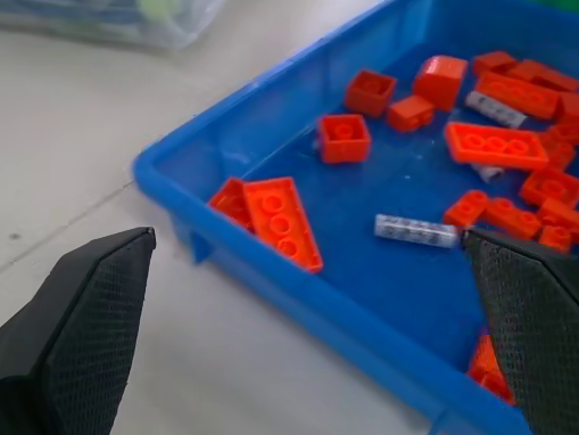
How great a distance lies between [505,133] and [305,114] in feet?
0.450

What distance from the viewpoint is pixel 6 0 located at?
1.298ft

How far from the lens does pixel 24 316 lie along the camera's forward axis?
6.1 cm

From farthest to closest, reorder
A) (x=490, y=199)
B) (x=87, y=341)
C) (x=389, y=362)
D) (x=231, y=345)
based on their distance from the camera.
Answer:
(x=490, y=199)
(x=231, y=345)
(x=389, y=362)
(x=87, y=341)

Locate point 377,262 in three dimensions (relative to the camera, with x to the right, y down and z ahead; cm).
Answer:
(5.0, 2.6, 26.0)

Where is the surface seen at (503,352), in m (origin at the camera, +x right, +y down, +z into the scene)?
(0.041, 0.026, 0.089)

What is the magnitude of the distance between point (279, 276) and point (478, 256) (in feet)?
0.325

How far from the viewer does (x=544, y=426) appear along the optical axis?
0.248ft

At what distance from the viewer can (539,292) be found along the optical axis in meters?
0.075

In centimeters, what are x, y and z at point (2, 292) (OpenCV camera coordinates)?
(-16.2, 4.2, 24.4)

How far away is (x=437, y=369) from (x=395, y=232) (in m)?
0.114

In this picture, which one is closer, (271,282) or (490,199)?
(271,282)

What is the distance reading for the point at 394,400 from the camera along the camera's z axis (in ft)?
0.686

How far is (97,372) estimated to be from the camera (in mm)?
68

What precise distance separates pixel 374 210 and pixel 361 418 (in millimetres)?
128

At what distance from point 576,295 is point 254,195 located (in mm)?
206

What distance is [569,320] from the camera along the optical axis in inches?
2.69

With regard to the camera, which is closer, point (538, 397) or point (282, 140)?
point (538, 397)

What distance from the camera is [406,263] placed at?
26.1 centimetres

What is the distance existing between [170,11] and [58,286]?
1.175ft

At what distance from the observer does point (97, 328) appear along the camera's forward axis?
6.8cm

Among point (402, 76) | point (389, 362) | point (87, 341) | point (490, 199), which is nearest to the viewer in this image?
point (87, 341)

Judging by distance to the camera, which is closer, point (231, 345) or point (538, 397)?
point (538, 397)
